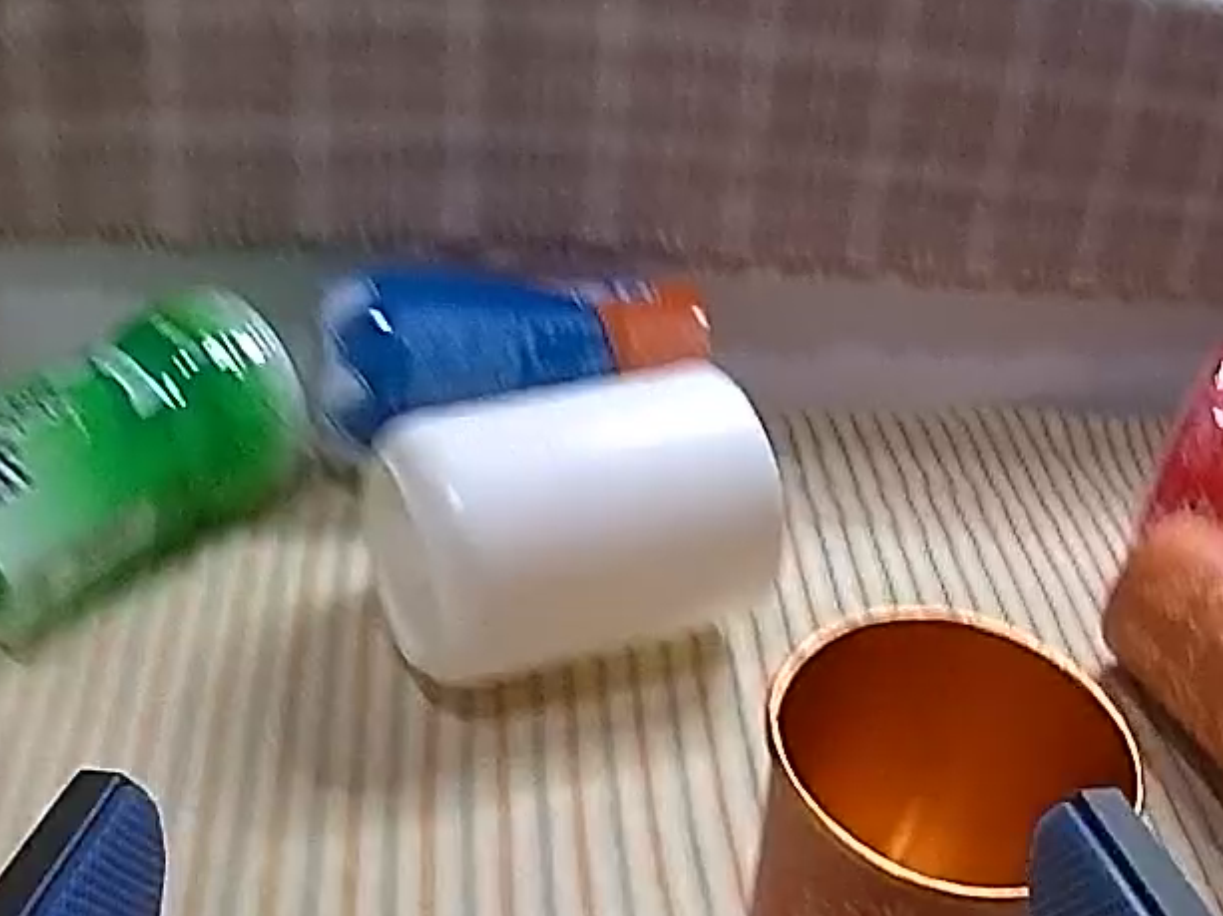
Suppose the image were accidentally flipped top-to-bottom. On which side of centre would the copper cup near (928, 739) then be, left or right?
right

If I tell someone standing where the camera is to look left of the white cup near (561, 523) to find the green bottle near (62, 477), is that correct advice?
yes

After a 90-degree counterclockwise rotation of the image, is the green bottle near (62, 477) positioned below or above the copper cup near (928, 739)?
below

